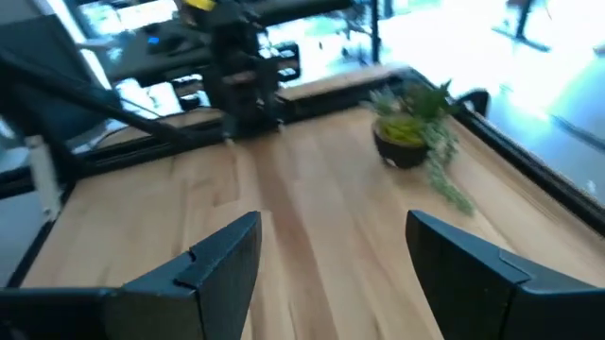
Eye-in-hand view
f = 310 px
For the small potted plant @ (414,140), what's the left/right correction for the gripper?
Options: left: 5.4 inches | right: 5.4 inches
right: 5.4 inches
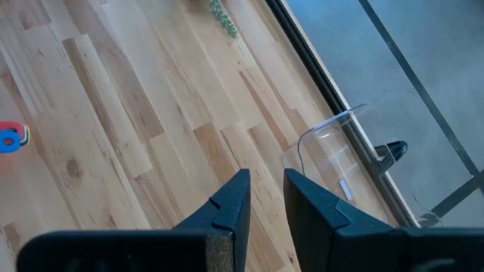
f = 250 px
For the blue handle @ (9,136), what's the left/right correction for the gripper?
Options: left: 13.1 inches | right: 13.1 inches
left: 13.1 inches
